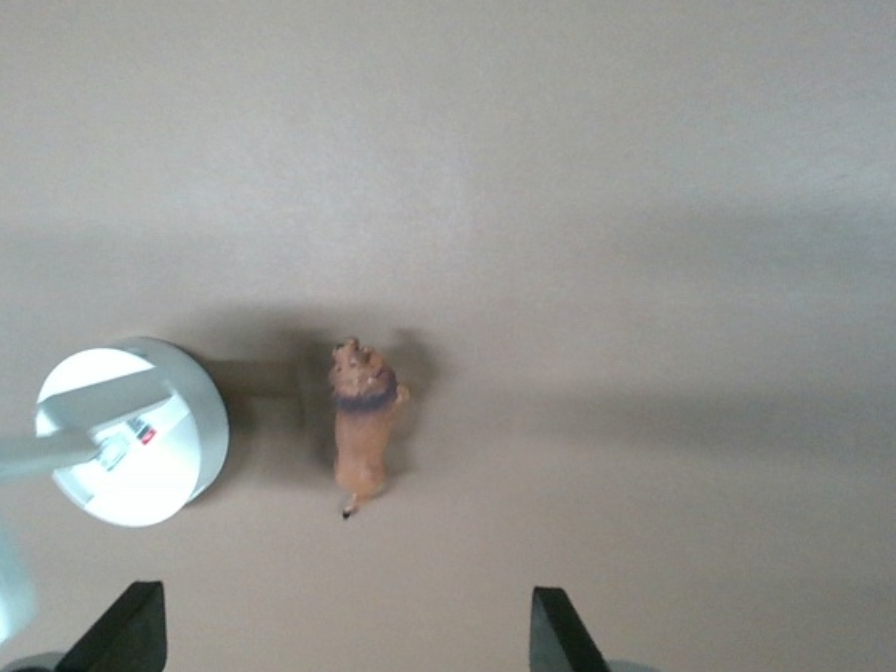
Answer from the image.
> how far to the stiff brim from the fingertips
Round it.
Not in frame
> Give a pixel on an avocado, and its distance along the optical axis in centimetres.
Not in view
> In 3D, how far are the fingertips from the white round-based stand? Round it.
Approx. 28 centimeters
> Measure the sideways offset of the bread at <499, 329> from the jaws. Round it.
Not in the image
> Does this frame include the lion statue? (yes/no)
Yes
